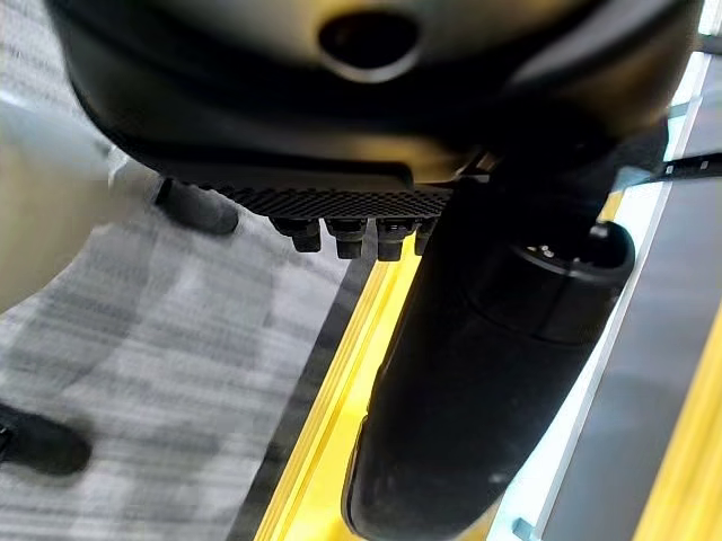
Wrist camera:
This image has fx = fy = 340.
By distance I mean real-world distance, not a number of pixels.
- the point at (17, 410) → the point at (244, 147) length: 641 mm.
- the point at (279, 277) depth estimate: 591 mm.
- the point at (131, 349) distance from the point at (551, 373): 600 mm.
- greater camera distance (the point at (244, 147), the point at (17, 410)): The point at (17, 410).
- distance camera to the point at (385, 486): 79 mm.
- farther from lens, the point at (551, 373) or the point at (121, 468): The point at (121, 468).
